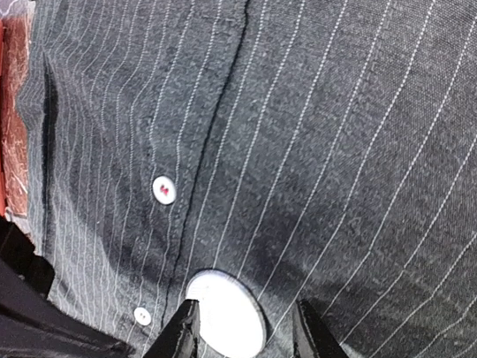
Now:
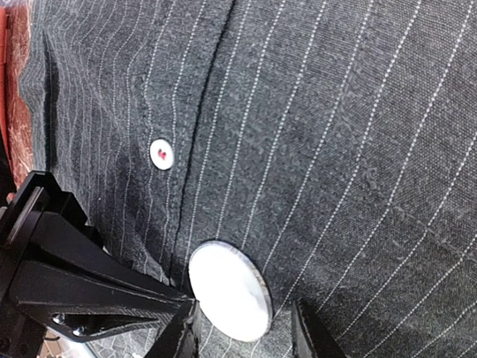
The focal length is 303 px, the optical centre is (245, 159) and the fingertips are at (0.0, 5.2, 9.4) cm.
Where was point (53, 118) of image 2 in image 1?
[51, 138]
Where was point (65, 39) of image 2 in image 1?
[67, 66]
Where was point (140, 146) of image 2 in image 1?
[143, 180]
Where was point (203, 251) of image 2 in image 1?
[201, 278]
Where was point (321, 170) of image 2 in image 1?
[312, 216]
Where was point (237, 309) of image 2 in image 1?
[233, 330]
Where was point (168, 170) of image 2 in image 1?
[170, 204]
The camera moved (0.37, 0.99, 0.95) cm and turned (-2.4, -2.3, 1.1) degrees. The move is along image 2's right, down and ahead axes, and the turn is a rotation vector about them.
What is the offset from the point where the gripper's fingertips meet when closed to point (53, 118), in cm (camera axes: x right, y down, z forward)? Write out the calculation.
In image 1: (51, 138)
Lens distortion: noticeable, but triangulation still works here
Corrected for the turn = (51, 138) rotated by (2.4, 2.3, -1.1) degrees = (67, 129)
Parallax in x = 67 − 53 = 14 px
Pixels from centre = 67 − 245 = -178 px
Depth = (focal length × move right − pixels from centre × move ahead) ÷ parallax = (303 × 0.37 − (-178) × 0.95) ÷ 14 = (112.11 − (-169.1)) ÷ 14 = 281.21 ÷ 14 = 20.1 cm
Right of the camera ≈ -14.9 cm
Down from the camera ≈ -3.2 cm
Offset = (right, down, depth) − fingertips = (-14.9, -3.2, 20.1) − (0.0, 5.2, 9.4) = (-14.9, -8.4, 10.7) cm
Between the fingers? no
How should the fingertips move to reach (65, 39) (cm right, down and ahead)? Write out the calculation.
In image 1: (67, 66)
Lens distortion: too large to triangulate
Depth ≈ 15.3 cm
Right of the camera ≈ -11.0 cm
Down from the camera ≈ -7.4 cm
Offset = (right, down, depth) − fingertips = (-11.0, -7.4, 15.3) − (0.0, 5.2, 9.4) = (-11.0, -12.6, 5.9) cm
Between the fingers? no
